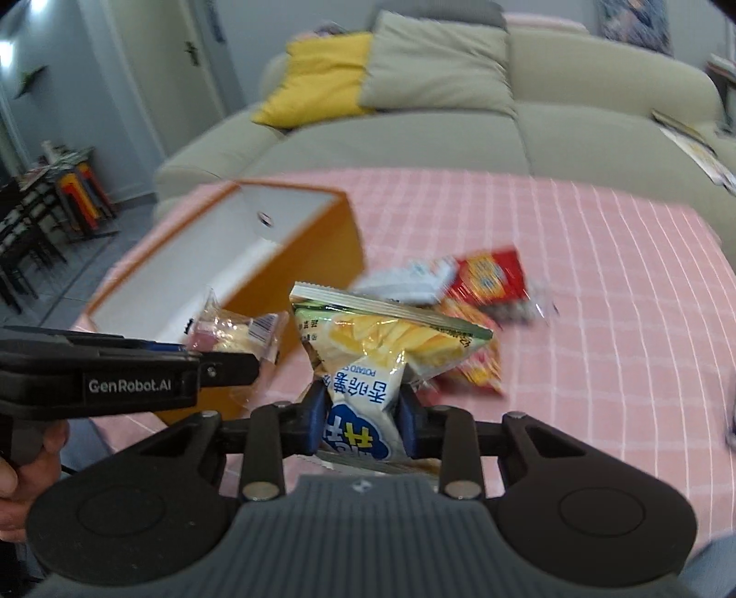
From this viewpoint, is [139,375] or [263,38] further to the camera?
[263,38]

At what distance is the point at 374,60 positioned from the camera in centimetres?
83.9

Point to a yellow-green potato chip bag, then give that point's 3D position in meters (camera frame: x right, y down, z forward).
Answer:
[382,341], at (0.007, 0.012, 0.133)

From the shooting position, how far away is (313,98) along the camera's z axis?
915 millimetres

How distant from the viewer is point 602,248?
383 mm

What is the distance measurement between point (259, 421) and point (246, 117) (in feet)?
4.05

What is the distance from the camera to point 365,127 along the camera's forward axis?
0.83 meters

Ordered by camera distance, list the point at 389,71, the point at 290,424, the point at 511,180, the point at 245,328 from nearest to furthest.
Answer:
the point at 290,424
the point at 245,328
the point at 511,180
the point at 389,71

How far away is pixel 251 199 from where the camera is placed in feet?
1.56

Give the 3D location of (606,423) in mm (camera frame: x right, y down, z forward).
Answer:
(217, 100, 240)

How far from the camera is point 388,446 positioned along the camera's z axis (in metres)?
0.12

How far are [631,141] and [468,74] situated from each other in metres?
0.49

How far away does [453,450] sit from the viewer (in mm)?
72

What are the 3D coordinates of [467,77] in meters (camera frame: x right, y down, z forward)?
(0.290, -0.656, 0.777)

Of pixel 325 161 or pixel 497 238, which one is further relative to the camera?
pixel 325 161

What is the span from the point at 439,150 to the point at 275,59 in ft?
3.26

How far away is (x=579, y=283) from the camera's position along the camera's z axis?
13.87 inches

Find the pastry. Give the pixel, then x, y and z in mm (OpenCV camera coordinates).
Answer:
(235, 329), at (-76, 11, 195)
